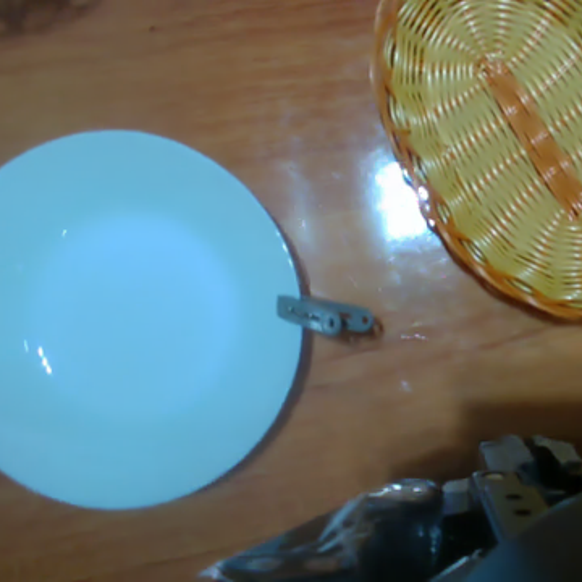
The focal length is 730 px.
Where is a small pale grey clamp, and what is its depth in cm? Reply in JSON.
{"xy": [325, 316], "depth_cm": 36.3}
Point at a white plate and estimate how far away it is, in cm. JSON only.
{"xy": [113, 346], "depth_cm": 42.1}
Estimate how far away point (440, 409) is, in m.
0.418
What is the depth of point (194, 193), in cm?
40.3
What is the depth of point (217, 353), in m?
0.419
